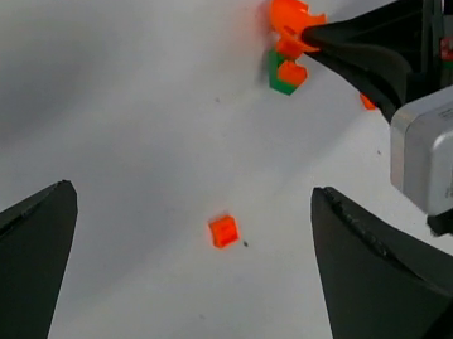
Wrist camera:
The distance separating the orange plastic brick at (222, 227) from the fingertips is 17.9 centimeters.
